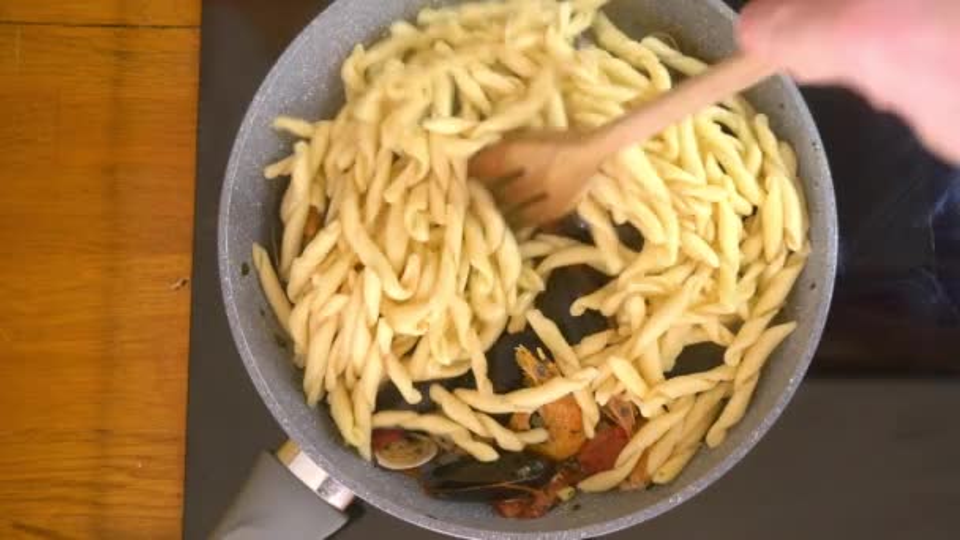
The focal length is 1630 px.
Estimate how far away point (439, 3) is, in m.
0.818
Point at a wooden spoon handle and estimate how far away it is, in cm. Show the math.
Position in the image: (684, 101)
Edge pixels: (594, 147), (765, 62)
Span in the image = √((765 - 594)² + (147 - 62)²) = 191 px
Actual span ≈ 7.8 cm
Depth = focal length · actual span / span in the image = 1630 · 7.8 / 191 = 66.6 cm
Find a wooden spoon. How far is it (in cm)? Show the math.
Position in the image: (580, 155)
Edge pixels: (495, 193), (766, 63)
Span in the image = √((766 - 495)² + (193 - 63)²) = 301 px
Actual span ≈ 13.6 cm
Depth = focal length · actual span / span in the image = 1630 · 13.6 / 301 = 73.6 cm
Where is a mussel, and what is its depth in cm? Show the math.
Position in the image: (488, 477)
Edge pixels: (423, 485), (553, 471)
Span in the image = √((553 - 423)² + (485 - 471)²) = 131 px
Actual span ≈ 6.2 cm
Depth = focal length · actual span / span in the image = 1630 · 6.2 / 131 = 77.1 cm
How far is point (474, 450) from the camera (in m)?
0.767
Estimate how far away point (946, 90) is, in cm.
58.8
